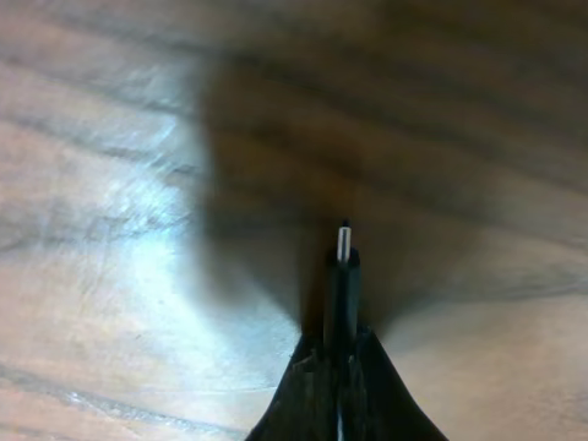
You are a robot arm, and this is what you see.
I want to know how far the point at (x=48, y=287) is from the camera. Roughly is fine.
=> 0.09 meters
I want to know how far the point at (x=429, y=299) is from the camera. Roughly is fine.
=> 0.09 meters
I want to know how far the point at (x=511, y=109) is from the camera. Roughly is fine.
=> 0.07 meters
I want to know how far the point at (x=146, y=229) is from the camera. Roughly is fine.
=> 0.08 meters
I want to know how far the point at (x=297, y=226) is from the camera. Roughly is fine.
=> 0.08 meters
I want to know how far the point at (x=292, y=121) is from the camera. Roughly is fine.
=> 0.07 meters
What's the z-distance of the point at (x=174, y=118) from the camera? Roughly is fine.
=> 0.07 meters
